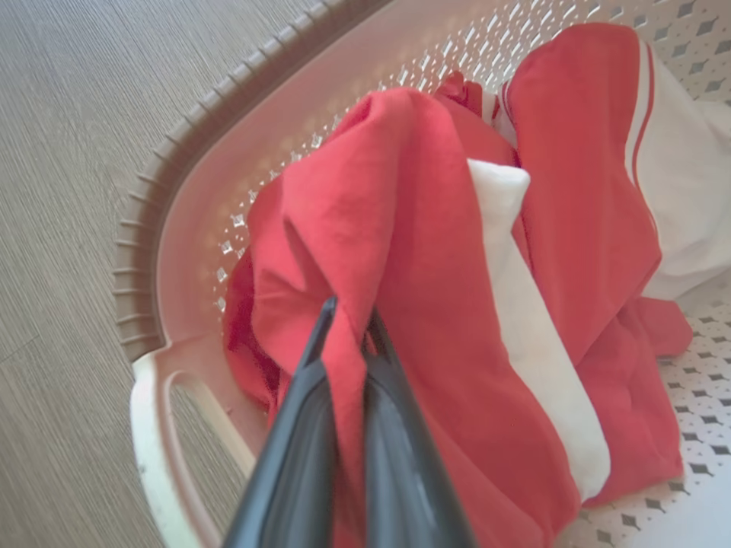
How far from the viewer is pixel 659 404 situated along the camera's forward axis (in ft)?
0.57

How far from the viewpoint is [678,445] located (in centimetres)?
16.4

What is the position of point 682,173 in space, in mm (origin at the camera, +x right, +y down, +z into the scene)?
(164, -52, 189)

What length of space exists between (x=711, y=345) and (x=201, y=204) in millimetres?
265

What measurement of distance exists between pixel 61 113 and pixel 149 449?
32.1 cm

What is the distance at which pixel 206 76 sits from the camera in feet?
0.95

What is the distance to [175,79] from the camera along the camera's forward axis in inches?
11.43

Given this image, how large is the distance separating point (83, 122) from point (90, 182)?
5.2cm

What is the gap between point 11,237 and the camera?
0.29 meters

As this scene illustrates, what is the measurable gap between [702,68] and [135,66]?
38.0 cm

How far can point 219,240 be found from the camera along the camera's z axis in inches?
5.83

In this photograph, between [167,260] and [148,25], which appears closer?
[167,260]

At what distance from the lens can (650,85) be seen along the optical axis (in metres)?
0.17

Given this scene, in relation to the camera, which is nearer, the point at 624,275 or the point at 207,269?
the point at 207,269

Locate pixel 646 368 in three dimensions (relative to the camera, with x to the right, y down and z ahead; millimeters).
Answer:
(136, 46, 181)

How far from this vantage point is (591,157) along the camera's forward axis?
0.525ft

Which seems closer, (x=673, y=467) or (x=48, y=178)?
(x=673, y=467)
